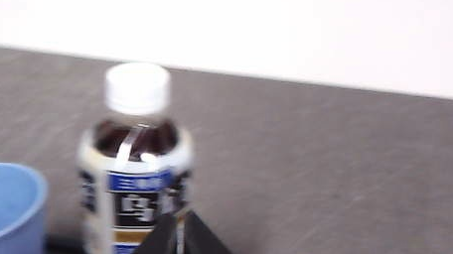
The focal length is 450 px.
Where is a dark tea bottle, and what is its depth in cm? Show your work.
Location: (135, 156)
Endpoints: (79, 170), (192, 161)
Size in the image = sqrt((192 - 79)^2 + (170 - 161)^2) = 113 px
Physical size ≈ 6.0 cm
Depth = focal length * physical size / size in the image = 450 * 6.0 / 113 = 23.9 cm
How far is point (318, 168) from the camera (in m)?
0.520
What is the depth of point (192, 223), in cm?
11.3
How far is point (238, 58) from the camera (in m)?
0.729
